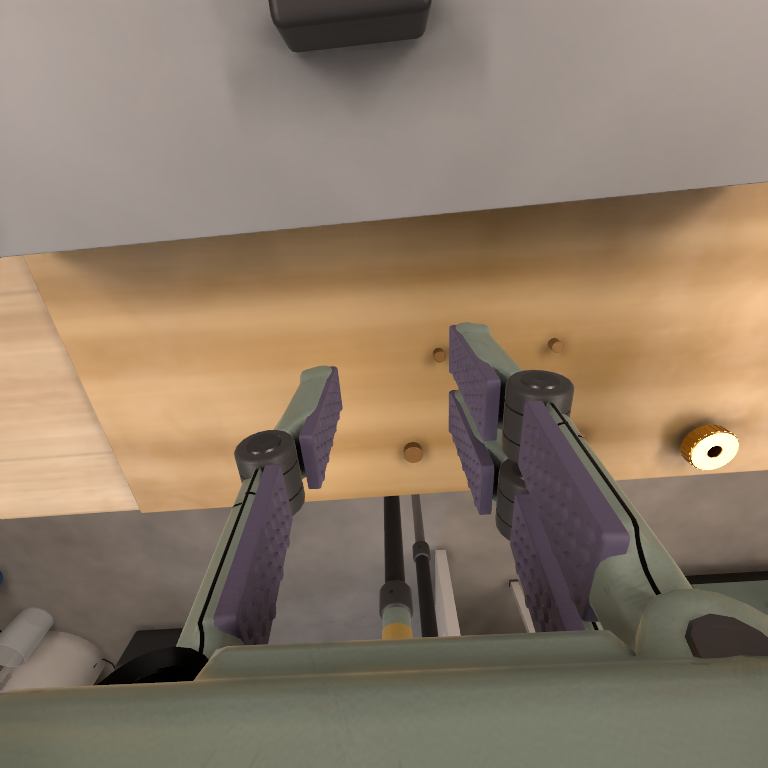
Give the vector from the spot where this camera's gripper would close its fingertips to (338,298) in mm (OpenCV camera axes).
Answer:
(-30, -57, 92)

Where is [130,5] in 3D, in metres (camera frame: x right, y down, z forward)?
(-0.079, -0.117, 0.119)

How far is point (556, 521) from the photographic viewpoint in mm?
67

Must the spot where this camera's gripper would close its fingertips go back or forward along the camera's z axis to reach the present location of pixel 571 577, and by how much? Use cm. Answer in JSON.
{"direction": "back", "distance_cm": 7.0}

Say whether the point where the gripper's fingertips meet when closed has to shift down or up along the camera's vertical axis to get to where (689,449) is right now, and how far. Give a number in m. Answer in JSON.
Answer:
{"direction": "down", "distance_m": 0.035}

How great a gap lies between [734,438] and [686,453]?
0.03m

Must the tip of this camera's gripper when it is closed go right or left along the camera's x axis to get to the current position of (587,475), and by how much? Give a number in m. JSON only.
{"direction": "right", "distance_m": 0.028}

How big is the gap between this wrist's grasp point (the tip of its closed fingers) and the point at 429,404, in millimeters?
124

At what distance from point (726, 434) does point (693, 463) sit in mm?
26

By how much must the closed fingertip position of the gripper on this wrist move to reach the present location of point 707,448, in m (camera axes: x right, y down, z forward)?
(0.205, 0.034, 0.117)

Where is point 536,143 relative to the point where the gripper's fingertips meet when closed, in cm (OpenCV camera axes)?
(4.9, -9.2, 0.3)

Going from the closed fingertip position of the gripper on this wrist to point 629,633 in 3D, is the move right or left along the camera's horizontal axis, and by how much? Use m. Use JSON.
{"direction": "right", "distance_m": 0.025}

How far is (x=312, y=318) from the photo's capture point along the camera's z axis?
22.8cm

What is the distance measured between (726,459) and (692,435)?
27mm

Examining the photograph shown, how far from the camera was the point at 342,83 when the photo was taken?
0.13 metres

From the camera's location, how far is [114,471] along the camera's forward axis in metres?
0.29

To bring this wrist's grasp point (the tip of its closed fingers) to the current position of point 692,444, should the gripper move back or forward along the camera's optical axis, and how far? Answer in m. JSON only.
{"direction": "forward", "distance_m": 0.118}

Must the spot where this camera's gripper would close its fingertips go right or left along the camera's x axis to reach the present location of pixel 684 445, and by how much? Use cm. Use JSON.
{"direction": "right", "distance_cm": 19.6}

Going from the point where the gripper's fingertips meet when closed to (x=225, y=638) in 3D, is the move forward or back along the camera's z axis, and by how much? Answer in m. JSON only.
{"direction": "back", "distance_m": 0.073}

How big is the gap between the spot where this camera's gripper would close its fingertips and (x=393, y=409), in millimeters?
123
